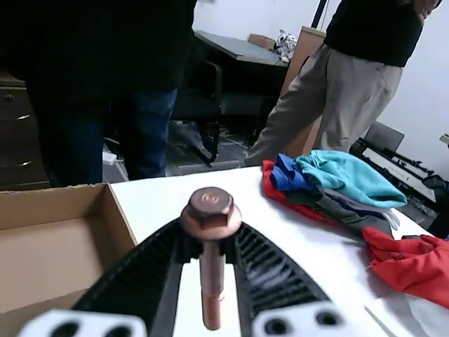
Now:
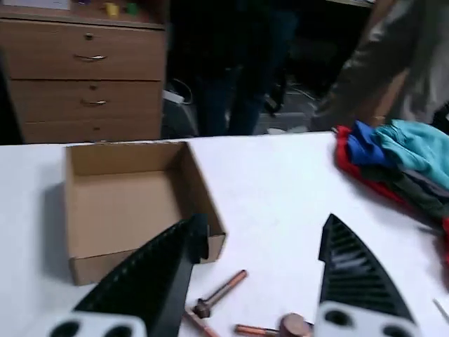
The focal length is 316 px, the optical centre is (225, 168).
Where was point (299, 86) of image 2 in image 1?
[233, 137]
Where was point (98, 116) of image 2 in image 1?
[20, 181]
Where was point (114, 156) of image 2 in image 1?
[22, 207]
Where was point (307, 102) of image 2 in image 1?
[241, 150]
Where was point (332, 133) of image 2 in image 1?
[259, 167]
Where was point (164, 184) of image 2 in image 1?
[82, 232]
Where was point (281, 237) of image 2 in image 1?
hidden
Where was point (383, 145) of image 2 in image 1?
[302, 171]
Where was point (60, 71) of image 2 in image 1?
out of view
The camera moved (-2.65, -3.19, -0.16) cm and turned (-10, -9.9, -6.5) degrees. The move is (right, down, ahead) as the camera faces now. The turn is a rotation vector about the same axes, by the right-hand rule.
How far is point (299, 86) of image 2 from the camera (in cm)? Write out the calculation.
In image 1: (233, 137)
Lens distortion: small
Without the rotation = (233, 137) rotated by (10, 9.9, 6.5) degrees = (297, 83)
Shift in y = 83 - 86 = -3 px, too small to triangulate
Depth ≈ 266.1 cm
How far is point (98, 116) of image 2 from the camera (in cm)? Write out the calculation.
In image 1: (20, 181)
Lens distortion: small
Without the rotation = (20, 181) rotated by (10, 9.9, 6.5) degrees = (91, 108)
Shift in y = 108 - 116 = -8 px, too small to triangulate
Depth ≈ 131.9 cm
